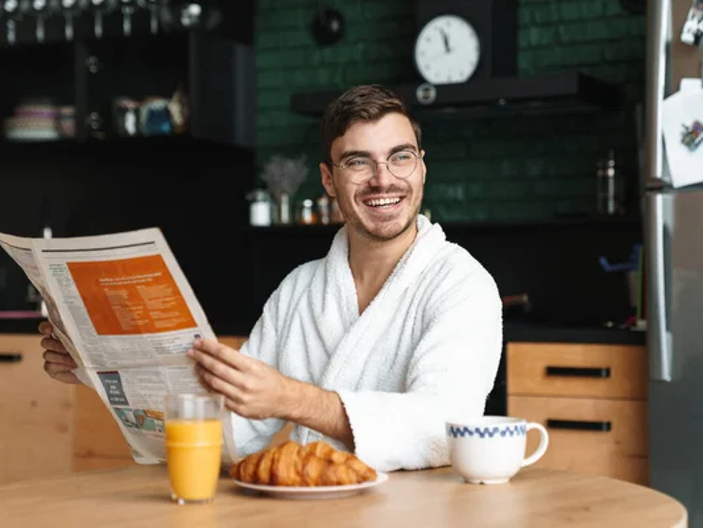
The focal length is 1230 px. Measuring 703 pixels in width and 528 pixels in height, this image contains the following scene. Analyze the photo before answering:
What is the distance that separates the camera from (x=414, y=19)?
15.2ft

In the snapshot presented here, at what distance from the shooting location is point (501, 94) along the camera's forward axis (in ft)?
13.3

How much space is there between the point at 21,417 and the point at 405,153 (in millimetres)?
2688

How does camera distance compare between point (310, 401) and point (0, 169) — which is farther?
point (0, 169)

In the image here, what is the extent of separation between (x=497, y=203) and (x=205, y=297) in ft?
4.03

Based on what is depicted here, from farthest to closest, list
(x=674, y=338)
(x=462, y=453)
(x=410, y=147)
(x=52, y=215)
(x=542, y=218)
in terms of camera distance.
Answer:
1. (x=52, y=215)
2. (x=542, y=218)
3. (x=674, y=338)
4. (x=410, y=147)
5. (x=462, y=453)

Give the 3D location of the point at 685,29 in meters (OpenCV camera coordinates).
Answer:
(0.96, -0.67, 3.54)

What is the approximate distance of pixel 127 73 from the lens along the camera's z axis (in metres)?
4.93

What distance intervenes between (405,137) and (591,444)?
1771mm

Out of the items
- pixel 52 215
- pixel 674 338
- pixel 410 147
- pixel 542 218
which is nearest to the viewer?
pixel 410 147

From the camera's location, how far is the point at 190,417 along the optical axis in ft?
5.29

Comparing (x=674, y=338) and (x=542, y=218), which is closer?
(x=674, y=338)

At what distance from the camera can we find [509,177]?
447 cm

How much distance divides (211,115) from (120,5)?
0.54 m

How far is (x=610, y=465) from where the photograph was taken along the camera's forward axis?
12.0 ft

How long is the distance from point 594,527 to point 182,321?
591 millimetres

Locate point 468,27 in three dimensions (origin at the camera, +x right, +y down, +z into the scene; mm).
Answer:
(403, -814, 4226)

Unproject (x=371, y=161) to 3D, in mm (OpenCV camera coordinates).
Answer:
(35, -182, 2190)

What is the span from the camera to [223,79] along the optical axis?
4.72 metres

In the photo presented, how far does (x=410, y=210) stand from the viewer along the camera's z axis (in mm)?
2208

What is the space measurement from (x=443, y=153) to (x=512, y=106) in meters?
0.41

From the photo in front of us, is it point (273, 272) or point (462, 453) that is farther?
point (273, 272)

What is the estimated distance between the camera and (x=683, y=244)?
3.56 m
